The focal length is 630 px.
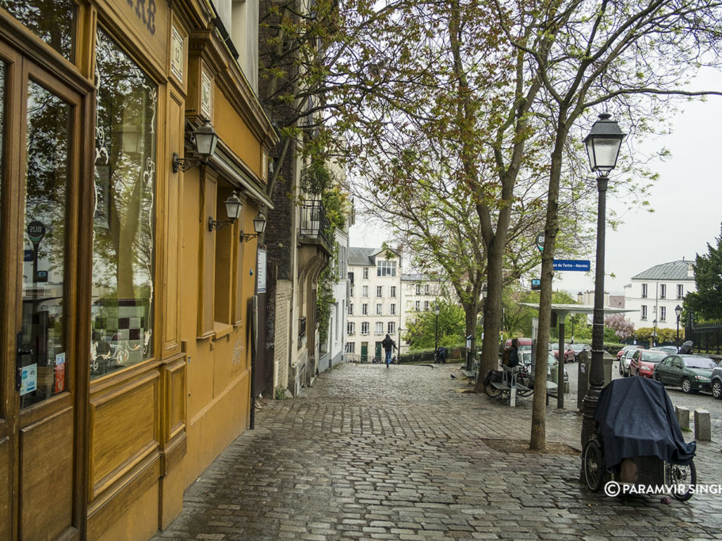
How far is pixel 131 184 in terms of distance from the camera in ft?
16.4

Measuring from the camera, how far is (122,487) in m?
4.46

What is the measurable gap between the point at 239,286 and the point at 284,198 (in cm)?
742

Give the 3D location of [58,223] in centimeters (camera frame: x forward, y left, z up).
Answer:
(361, 173, 27)

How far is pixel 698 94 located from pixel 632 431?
5.79m

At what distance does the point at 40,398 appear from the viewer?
3377mm

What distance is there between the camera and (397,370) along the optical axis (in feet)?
107

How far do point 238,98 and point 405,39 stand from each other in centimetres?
417

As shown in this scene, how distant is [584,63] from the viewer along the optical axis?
9.49m

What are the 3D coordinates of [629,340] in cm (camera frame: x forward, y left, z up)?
(6344, -2720, -706)

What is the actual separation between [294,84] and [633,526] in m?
13.1

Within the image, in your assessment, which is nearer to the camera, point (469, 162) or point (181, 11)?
point (181, 11)

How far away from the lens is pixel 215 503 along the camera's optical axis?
6212 mm

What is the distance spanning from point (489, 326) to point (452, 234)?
13.7m

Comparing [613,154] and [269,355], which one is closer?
[613,154]

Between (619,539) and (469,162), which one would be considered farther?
(469,162)

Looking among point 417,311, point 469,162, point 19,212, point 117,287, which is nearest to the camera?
point 19,212

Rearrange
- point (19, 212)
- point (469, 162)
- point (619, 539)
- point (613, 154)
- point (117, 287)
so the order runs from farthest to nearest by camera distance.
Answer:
point (469, 162), point (613, 154), point (619, 539), point (117, 287), point (19, 212)

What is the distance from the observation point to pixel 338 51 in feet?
39.8

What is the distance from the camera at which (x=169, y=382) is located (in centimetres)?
558

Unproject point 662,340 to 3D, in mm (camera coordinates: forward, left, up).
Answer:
(58963, -28424, -6636)

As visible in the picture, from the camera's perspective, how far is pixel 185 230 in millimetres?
6510

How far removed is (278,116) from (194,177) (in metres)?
10.6
